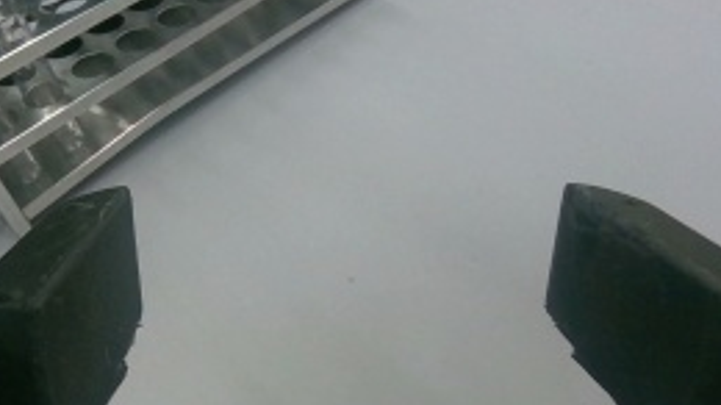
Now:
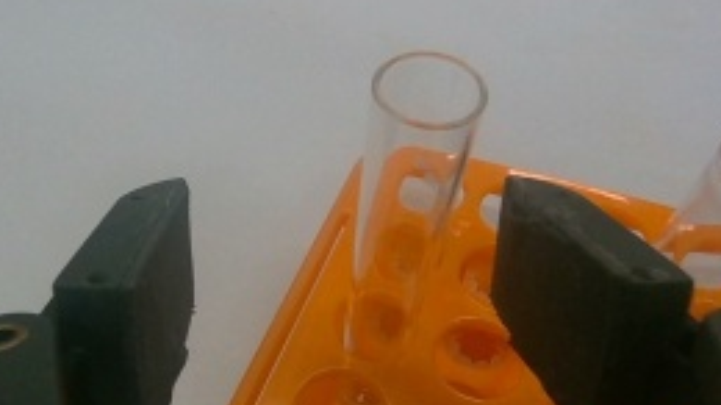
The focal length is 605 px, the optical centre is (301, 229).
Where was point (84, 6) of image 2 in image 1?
[571, 109]
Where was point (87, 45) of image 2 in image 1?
[586, 167]
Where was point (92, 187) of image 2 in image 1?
hidden
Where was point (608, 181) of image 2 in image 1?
out of view
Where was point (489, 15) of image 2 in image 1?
out of view
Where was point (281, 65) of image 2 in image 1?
out of view
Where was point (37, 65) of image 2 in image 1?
[530, 183]
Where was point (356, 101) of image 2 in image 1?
out of view
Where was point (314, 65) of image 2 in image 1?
out of view
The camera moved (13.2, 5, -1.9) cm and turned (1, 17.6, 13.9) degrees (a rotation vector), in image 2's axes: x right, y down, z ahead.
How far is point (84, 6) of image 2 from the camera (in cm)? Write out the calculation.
In image 1: (571, 109)
Lens distortion: small
Without the rotation = (571, 109) rotated by (-1, -17.6, -13.9) degrees = (339, 93)
Parallax in x = 339 - 84 = 255 px
Pixels from centre = 339 - 301 = 38 px
Depth = (focal length · move right - pixels from centre · move ahead) / parallax = (605 · 13.2 - 38 · (-1.9)) / 255 = (7986 - (-72.2)) / 255 = 8058.2 / 255 = 31.6 cm
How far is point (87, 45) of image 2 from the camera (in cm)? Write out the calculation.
In image 1: (586, 167)
Lens distortion: small
Without the rotation = (586, 167) rotated by (-1, -17.6, -13.9) degrees = (364, 143)
Parallax in x = 364 - 87 = 277 px
Pixels from centre = 364 - 301 = 63 px
Depth = (focal length · move right - pixels from centre · move ahead) / parallax = (605 · 13.2 - 63 · (-1.9)) / 277 = (7986 - (-119.7)) / 277 = 8105.7 / 277 = 29.3 cm
